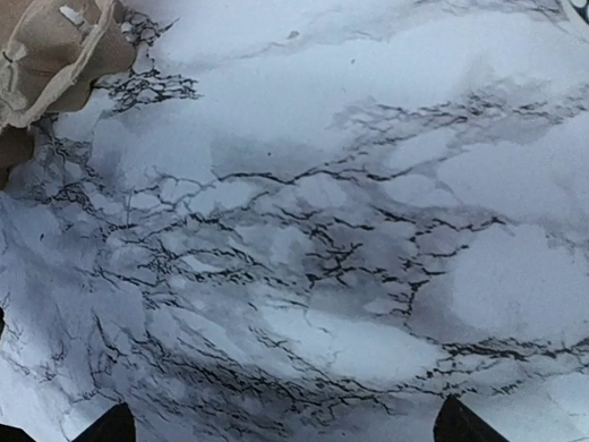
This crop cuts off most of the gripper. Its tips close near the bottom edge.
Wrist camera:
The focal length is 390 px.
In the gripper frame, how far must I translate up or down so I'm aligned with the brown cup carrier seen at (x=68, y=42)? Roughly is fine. up 11cm
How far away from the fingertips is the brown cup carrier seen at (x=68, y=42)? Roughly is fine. 27cm
